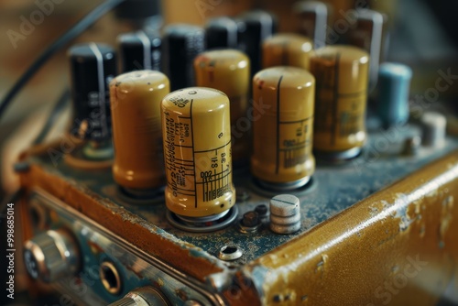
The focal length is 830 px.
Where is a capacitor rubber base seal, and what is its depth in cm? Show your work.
Position in the image: (203, 221)
Edge pixels: (170, 223), (235, 218)
Apparent size = √((235 - 170)² + (223 - 218)²) = 65 px
True size ≈ 2.6 cm
Distance from the camera = focal length × true size / apparent size = 830 × 2.6 / 65 = 33.2 cm
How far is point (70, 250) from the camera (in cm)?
35.4
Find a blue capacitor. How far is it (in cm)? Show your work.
Position in the image: (394, 93)
Edge pixels: (392, 125), (395, 63)
Apparent size = √((395 - 392)² + (125 - 63)²) = 62 px
True size ≈ 3.0 cm
Distance from the camera = focal length × true size / apparent size = 830 × 3.0 / 62 = 40.2 cm
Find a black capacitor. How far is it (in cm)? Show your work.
Position in the image: (92, 90)
Edge pixels: (92, 43), (92, 139)
Apparent size = 139 - 43 = 96 px
True size ≈ 4.3 cm
Distance from the camera = focal length × true size / apparent size = 830 × 4.3 / 96 = 37.2 cm
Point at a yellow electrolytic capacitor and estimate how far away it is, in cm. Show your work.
Position in the image: (198, 152)
Edge pixels: (193, 87), (201, 216)
Apparent size = √((201 - 193)² + (216 - 87)²) = 129 px
True size ≈ 4.9 cm
Distance from the camera = focal length × true size / apparent size = 830 × 4.9 / 129 = 31.5 cm
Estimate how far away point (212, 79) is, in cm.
35.0
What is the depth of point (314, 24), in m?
0.421
